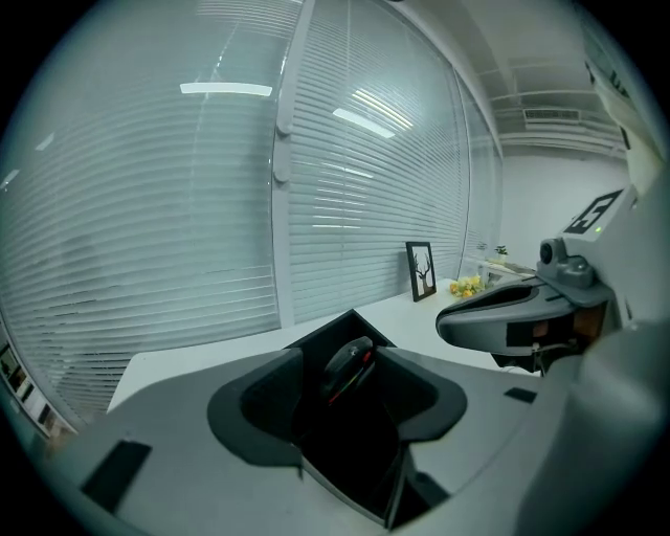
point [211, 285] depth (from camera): 10.8 inches
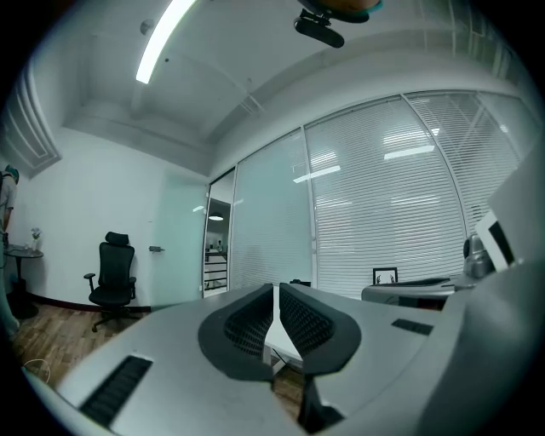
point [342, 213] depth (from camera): 34.8 inches
